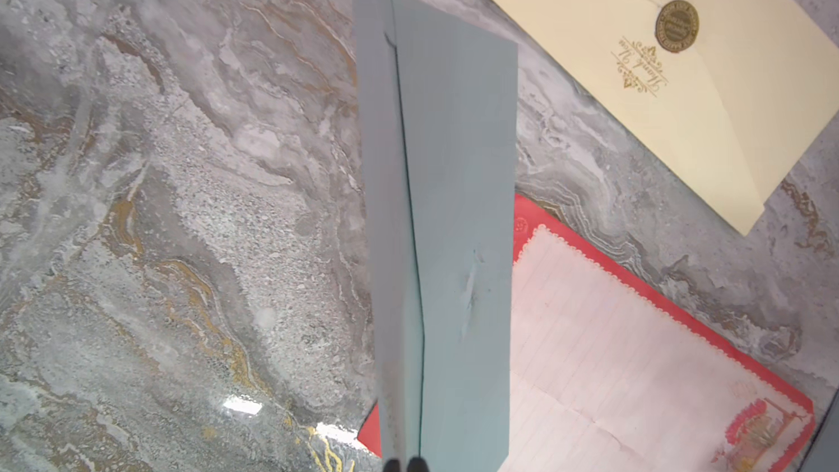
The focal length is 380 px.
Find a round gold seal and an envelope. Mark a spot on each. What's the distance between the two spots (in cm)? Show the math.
Round gold seal: at (677, 21), depth ≈ 20.7 cm
Envelope: at (729, 105), depth ≈ 21.4 cm
Offset across the image ≈ 5.4 cm
Depth offset = 21.4 - 20.7 = 0.7 cm
Straight-line distance = sqrt(offset across the image^2 + depth offset^2) = sqrt(5.4^2 + 0.7^2) = 5.4 cm
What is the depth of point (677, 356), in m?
0.236
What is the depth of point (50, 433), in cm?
22.1
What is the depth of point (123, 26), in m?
0.195
